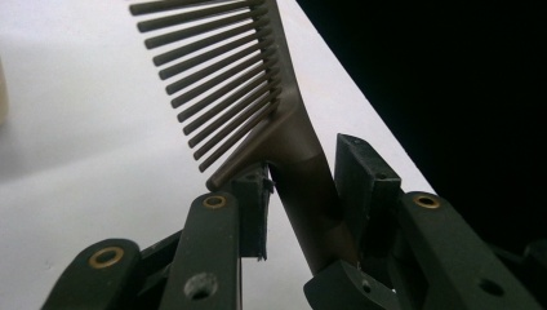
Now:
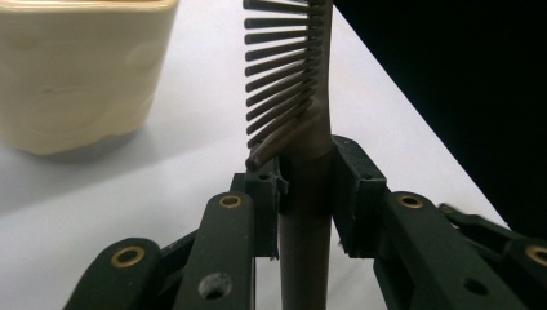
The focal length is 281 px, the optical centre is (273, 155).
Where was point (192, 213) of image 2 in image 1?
[70, 242]
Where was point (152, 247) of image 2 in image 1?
on the gripper
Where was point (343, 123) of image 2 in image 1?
hidden
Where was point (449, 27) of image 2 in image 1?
[415, 25]
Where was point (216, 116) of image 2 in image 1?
[122, 116]
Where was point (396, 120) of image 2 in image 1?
[352, 120]
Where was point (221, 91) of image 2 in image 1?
[133, 85]
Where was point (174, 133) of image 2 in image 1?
[57, 138]
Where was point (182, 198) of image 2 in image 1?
[57, 223]
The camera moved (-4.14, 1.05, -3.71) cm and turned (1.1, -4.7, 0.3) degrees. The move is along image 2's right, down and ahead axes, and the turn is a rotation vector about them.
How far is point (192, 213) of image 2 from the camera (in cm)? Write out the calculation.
In image 1: (70, 242)
Lens distortion: small
With the camera's turn undone = (70, 242) rotated by (-1.1, 4.7, -0.3) degrees = (103, 244)
Shift in x = 103 − 192 = -89 px
Pixels from centre = 103 − 273 = -170 px
Depth = (focal length × move right − pixels from centre × move ahead) / shift = (281 × (-4.14) − (-170) × (-3.71)) / (-89) = (-1163.34 − 630.7) / (-89) = -1794.04 / (-89) = 20.2 cm
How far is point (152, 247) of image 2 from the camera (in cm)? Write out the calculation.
In image 1: it moves with the camera, so can't triangulate
Depth ≈ 6.2 cm
